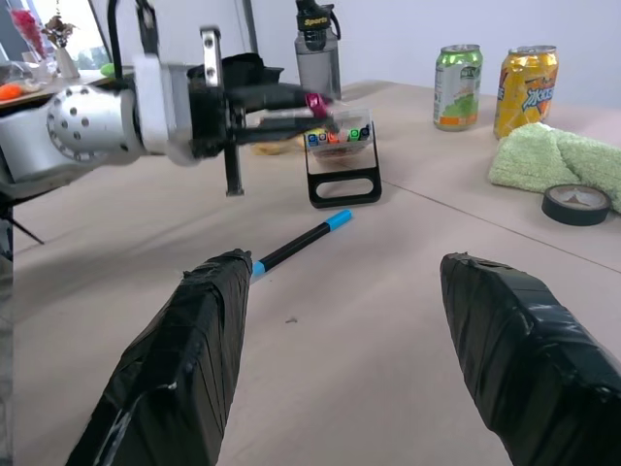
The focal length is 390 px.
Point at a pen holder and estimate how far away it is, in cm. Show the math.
Pixel: (340, 157)
Opposite edges: (306, 163), (376, 154)
Apparent size = √((376 − 306)² + (163 − 154)²) = 71 px
Actual size ≈ 7.7 cm
Distance from the camera = focal length × actual size / apparent size = 390 × 7.7 / 71 = 42.3 cm
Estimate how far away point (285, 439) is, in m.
0.20
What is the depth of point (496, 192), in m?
0.39
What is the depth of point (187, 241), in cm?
38.7
